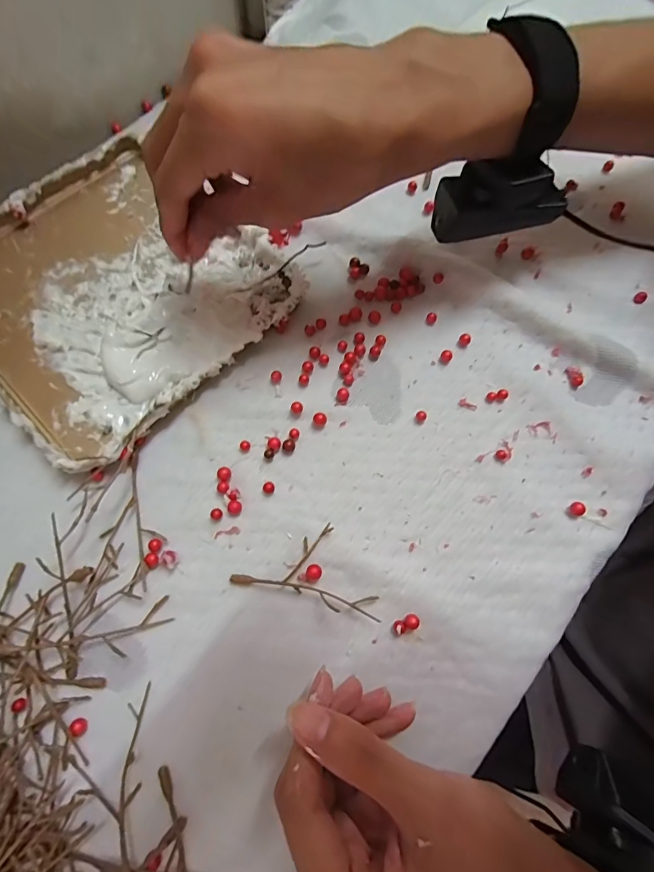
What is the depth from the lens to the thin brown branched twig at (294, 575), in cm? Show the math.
Edge pixels: (228, 580), (381, 621)
Real span parallel to the image plane ≈ 8.9 cm
Span in the image = √((381 - 228)² + (621 - 580)²) = 158 px
Focal length ≈ 400 px
Depth = focal length · real span / span in the image = 400 · 8.9 / 158 = 22.5 cm
